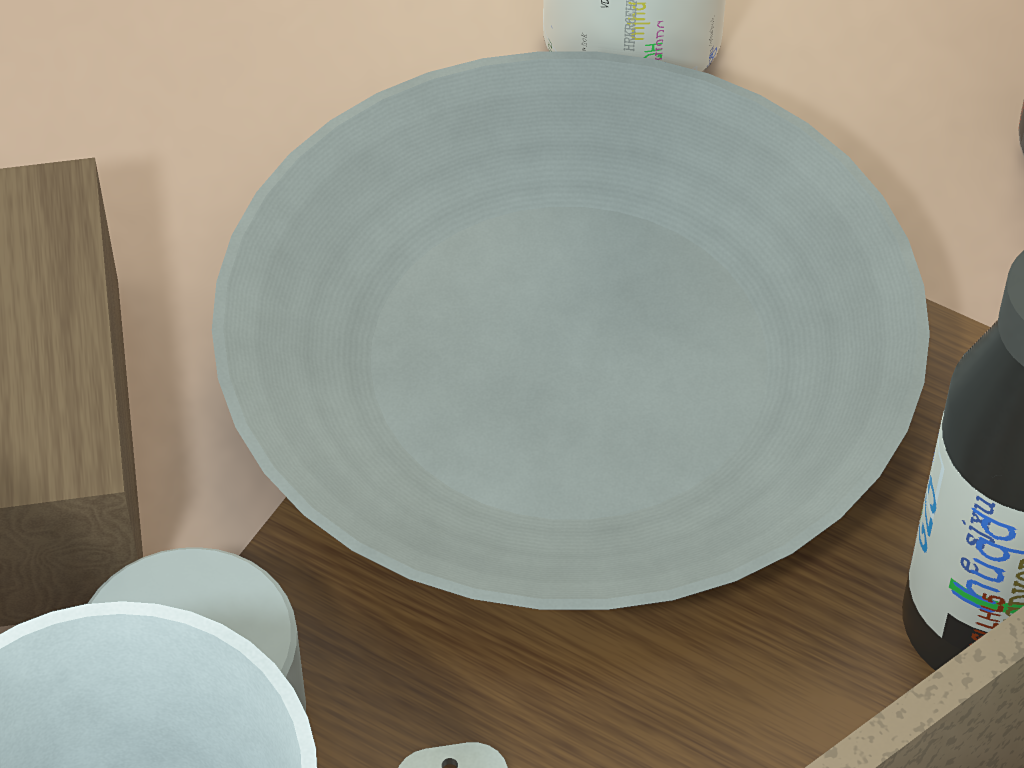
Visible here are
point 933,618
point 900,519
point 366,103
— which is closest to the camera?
point 933,618

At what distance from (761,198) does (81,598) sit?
0.710ft

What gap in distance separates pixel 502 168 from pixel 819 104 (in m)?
0.099

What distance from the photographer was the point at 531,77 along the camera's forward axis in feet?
2.427

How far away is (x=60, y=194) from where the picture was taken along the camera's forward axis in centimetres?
67.7

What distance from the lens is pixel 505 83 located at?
739 mm

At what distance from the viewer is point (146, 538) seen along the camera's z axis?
0.673 meters

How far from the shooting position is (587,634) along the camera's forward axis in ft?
2.146

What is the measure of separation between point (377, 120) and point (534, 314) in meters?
0.072

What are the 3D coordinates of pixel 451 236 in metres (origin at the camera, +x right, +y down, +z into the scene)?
(-0.017, -0.041, 0.728)

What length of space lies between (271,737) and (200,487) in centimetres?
15.6

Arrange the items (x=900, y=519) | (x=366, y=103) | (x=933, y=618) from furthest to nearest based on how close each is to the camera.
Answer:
(x=366, y=103)
(x=900, y=519)
(x=933, y=618)

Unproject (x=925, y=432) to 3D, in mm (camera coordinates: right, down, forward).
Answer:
(109, 13, 692)

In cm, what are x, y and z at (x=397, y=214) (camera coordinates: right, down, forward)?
(-3.2, -4.7, 72.6)

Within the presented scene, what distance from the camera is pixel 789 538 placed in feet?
2.108

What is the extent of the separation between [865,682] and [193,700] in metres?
0.181

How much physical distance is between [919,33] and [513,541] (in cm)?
22.5

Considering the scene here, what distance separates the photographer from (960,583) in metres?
0.615

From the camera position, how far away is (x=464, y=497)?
67.4 cm

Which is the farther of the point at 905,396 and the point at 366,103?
the point at 366,103

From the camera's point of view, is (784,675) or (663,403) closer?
(784,675)

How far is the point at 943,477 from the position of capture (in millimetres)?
599
